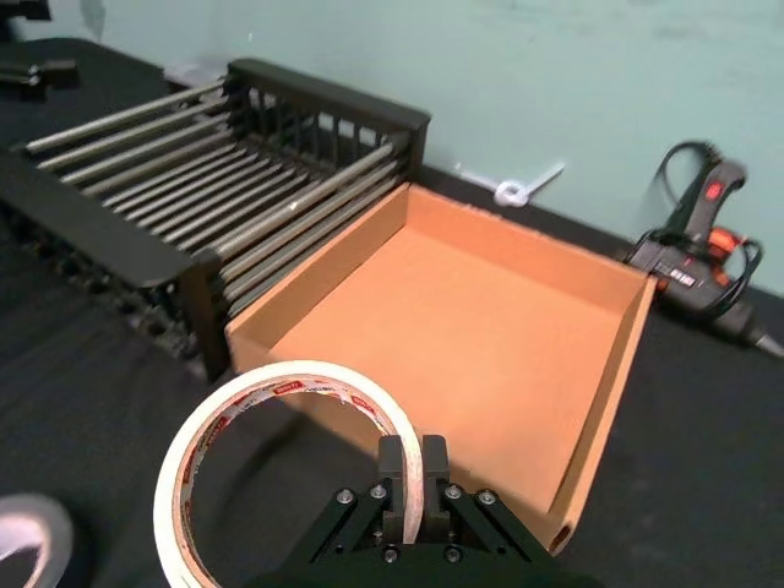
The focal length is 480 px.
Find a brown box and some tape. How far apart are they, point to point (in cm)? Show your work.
Brown box: pixel (499, 330), depth ≈ 33.1 cm
Tape: pixel (273, 380), depth ≈ 18.6 cm
Gap across the image ≈ 11.8 cm
Depth gap = 33.1 - 18.6 = 14.5 cm
Total distance = √(gap across the image² + depth gap²) = √(11.8² + 14.5²) = 18.7 cm
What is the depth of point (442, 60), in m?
0.43
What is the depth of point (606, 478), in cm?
25.5
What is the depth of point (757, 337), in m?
0.33
